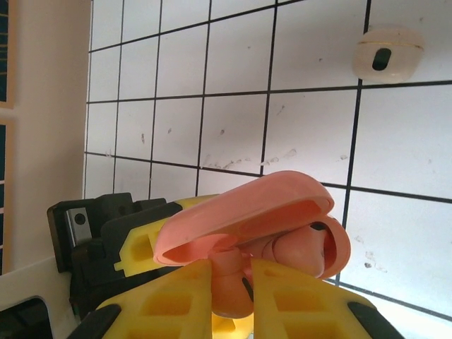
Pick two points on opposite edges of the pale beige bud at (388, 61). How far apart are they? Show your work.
Physical size ≈ 4.6 cm
Edge pixels: (388, 28), (388, 82)
Size in pixels = 82 − 28 = 54 px
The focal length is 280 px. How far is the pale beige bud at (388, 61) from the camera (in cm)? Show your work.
Distance = focal length × physical size / size in pixels = 280 × 4.6 / 54 = 23.9 cm
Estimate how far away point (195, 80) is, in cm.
39.4
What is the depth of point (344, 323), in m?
0.056
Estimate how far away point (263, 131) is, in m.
0.335
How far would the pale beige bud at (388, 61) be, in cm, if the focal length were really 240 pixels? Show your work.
Distance = focal length × physical size / size in pixels = 240 × 4.6 / 54 = 20.4 cm
